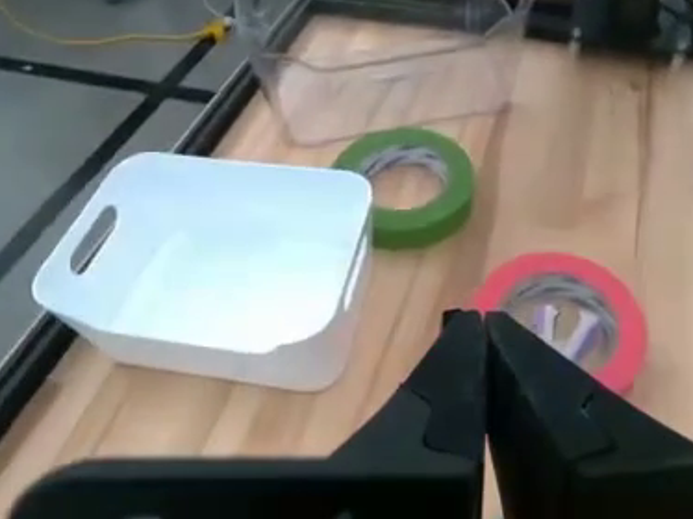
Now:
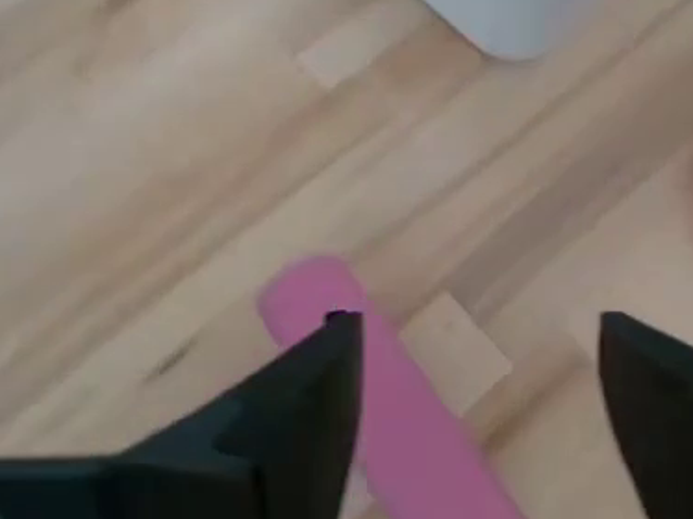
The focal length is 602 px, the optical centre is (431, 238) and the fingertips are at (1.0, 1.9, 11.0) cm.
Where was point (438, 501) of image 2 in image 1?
out of view
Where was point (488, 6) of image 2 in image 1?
[290, 371]
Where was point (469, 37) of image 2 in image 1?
[295, 389]
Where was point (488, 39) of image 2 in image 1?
[306, 385]
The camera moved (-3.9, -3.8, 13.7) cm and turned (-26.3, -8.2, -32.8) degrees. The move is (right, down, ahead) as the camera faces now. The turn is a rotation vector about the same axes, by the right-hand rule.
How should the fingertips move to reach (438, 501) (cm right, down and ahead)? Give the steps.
In image 1: out of view, so can't triangulate
Estimated depth ≈ 17.5 cm
Right of the camera = (x - centre x) * depth / focal length = (438 - 431) * 17.5 / 602 = 0.2 cm
Down from the camera = (y - centre y) * depth / focal length = (501 - 238) * 17.5 / 602 = 7.6 cm
Offset = (right, down, depth) - fingertips = (0.2, 7.6, 17.5) - (1.0, 1.9, 11.0) = (-0.8, 5.7, 6.5) cm
Would closing now pinch that exact spot? no
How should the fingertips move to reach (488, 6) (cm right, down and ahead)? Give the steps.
In image 1: (290, 371)
Lens distortion: small
With the camera's turn undone = (290, 371) rotated by (26.3, 8.2, 32.8) degrees = (402, 30)
Shift in x = 402 - 488 = -86 px
Pixels from centre = 402 - 431 = -29 px
Depth = (focal length * move right - pixels from centre * move ahead) / shift = (602 * (-3.9) - (-29) * 13.7) / (-86) = (-2347.8 - (-397.3)) / (-86) = -1950.5 / (-86) = 22.7 cm
Right of the camera = (x - centre x) * depth / focal length = (488 - 431) * 22.7 / 602 = 2.1 cm
Down from the camera = (y - centre y) * depth / focal length = (6 - 238) * 22.7 / 602 = -8.7 cm
Offset = (right, down, depth) - fingertips = (2.1, -8.7, 22.7) - (1.0, 1.9, 11.0) = (1.1, -10.6, 11.7) cm
Would closing now pinch that exact spot? no
